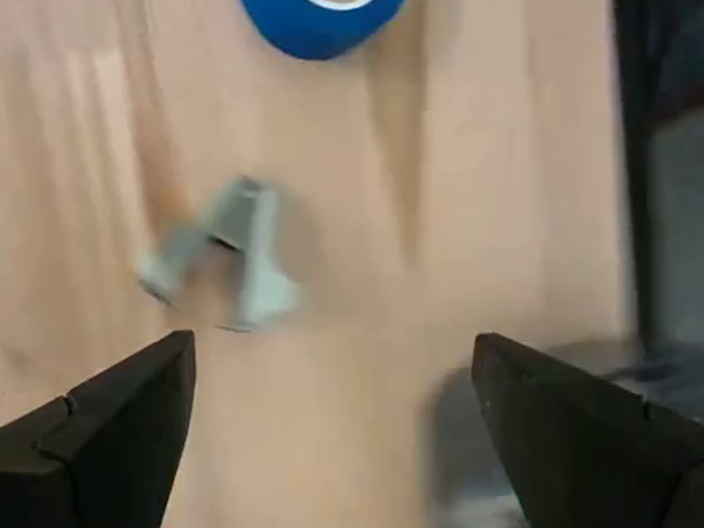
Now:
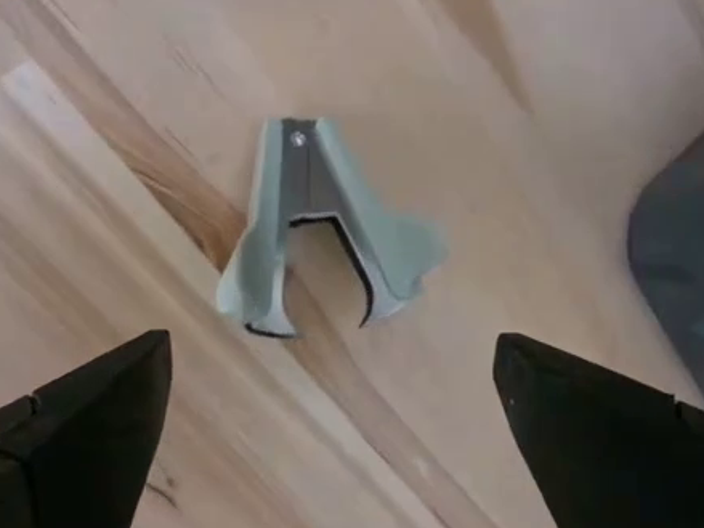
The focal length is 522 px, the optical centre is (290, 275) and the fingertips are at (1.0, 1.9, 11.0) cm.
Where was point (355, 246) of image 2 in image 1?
[243, 275]
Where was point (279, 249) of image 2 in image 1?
[195, 249]
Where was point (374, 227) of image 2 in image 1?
[259, 268]
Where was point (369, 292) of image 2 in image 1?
[235, 309]
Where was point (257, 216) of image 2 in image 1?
[194, 218]
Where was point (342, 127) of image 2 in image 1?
[283, 204]
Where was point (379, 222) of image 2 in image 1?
[265, 268]
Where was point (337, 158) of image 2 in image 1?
[264, 219]
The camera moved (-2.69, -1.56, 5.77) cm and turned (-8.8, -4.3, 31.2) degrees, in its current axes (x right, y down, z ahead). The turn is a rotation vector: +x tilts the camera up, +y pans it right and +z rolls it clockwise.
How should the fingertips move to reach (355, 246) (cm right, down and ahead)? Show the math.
Same point in image 1: (243, 275)
Lens distortion: small
With the camera's turn undone = (243, 275) rotated by (8.8, 4.3, -31.2) degrees = (266, 212)
Disparity in x = 266 − 355 = -89 px
Pixels from centre = 266 − 290 = -24 px
Depth = (focal length × move right − pixels from centre × move ahead) / disparity = (522 × (-2.69) − (-24) × 5.77) / (-89) = (-1404.18 − (-138.48)) / (-89) = -1265.7 / (-89) = 14.2 cm
Right of the camera = (x − centre x) × depth / focal length = (355 − 290) × 14.2 / 522 = 1.8 cm
Down from the camera = (y − centre y) × depth / focal length = (246 − 275) × 14.2 / 522 = -0.8 cm
From the fingertips = (right, down, depth) − fingertips = (1.8, -0.8, 14.2) − (1.0, 1.9, 11.0) = (0.8, -2.7, 3.2) cm
Between the fingers? no
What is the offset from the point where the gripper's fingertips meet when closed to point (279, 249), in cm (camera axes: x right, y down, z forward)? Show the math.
Same point in image 1: (195, 249)
Lens distortion: small
With the camera's turn undone = (195, 249) rotated by (8.8, 4.3, -31.2) degrees = (211, 215)
Disparity in x = 211 − 279 = -68 px
Pixels from centre = 211 − 290 = -79 px
Depth = (focal length × move right − pixels from centre × move ahead) / disparity = (522 × (-2.69) − (-79) × 5.77) / (-68) = (-1404.18 − (-455.83)) / (-68) = -948.35 / (-68) = 13.9 cm
Right of the camera = (x − centre x) × depth / focal length = (279 − 290) × 13.9 / 522 = -0.3 cm
Down from the camera = (y − centre y) × depth / focal length = (249 − 275) × 13.9 / 522 = -0.7 cm
From the fingertips = (right, down, depth) − fingertips = (-0.3, -0.7, 13.9) − (1.0, 1.9, 11.0) = (-1.3, -2.6, 2.9) cm
Between the fingers? no
